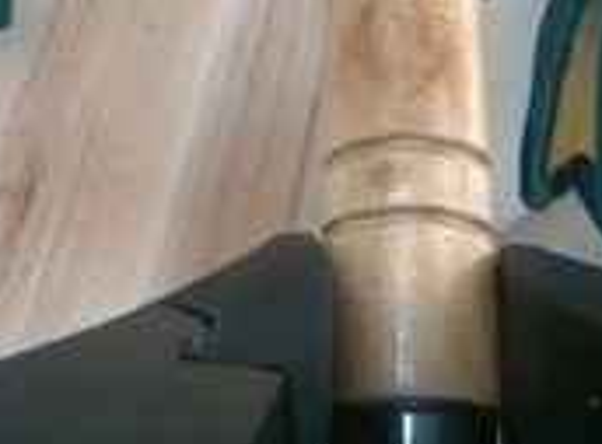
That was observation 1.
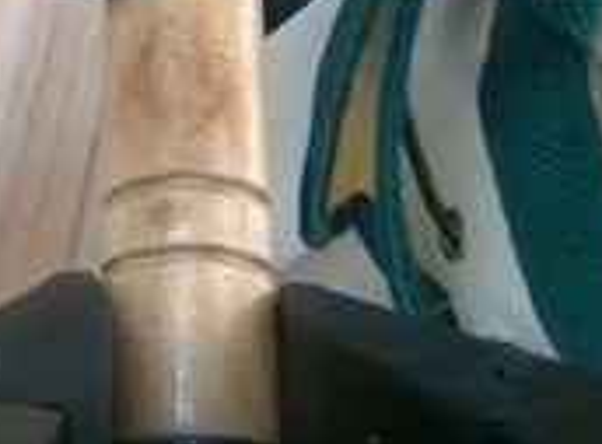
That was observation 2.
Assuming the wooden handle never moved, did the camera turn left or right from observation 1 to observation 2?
Right
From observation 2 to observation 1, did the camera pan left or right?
Left
